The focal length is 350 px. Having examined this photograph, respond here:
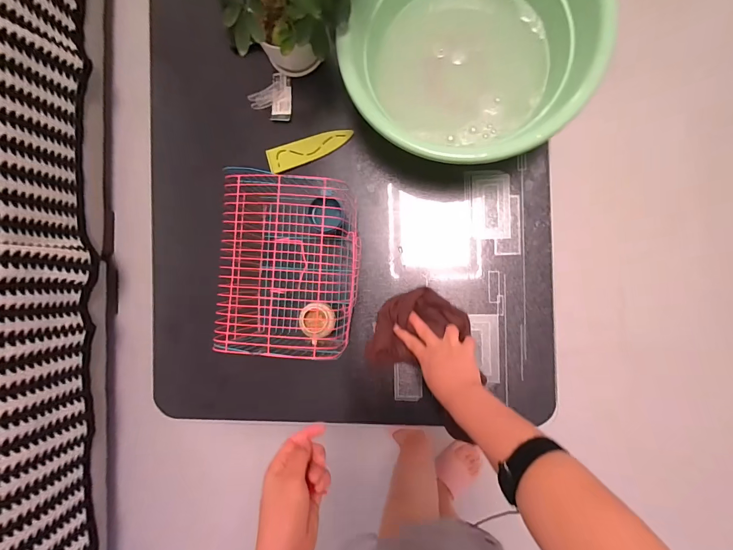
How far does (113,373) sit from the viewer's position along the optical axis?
1.12m

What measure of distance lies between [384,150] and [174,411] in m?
0.62

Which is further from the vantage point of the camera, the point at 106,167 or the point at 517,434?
the point at 106,167

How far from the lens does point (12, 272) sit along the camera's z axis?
0.82 m

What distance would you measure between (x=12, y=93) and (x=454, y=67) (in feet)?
3.33

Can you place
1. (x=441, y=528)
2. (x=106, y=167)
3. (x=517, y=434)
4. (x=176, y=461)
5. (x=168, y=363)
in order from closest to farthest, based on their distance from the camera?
(x=517, y=434) < (x=441, y=528) < (x=168, y=363) < (x=106, y=167) < (x=176, y=461)

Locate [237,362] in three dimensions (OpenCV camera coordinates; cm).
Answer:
(-26.9, 18.3, 72.0)

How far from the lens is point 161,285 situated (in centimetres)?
62.5

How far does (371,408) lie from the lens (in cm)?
80.9

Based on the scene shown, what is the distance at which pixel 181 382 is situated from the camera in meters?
0.66

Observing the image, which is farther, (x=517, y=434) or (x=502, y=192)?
(x=502, y=192)

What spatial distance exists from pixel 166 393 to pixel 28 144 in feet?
2.42

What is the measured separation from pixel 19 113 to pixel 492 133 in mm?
1084

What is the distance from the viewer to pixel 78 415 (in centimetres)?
90.7

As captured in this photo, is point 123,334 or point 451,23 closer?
point 451,23

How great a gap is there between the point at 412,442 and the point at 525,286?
55.3 cm

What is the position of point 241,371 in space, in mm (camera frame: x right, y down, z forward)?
(-263, 202, 723)

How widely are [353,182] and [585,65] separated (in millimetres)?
356

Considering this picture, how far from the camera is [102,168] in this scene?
1059mm

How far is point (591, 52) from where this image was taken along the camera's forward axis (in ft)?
1.47

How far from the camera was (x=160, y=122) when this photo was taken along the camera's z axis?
0.64m

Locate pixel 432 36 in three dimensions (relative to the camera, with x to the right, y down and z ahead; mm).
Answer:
(103, -375, 541)

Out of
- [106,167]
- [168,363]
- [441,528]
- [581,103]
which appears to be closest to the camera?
[581,103]
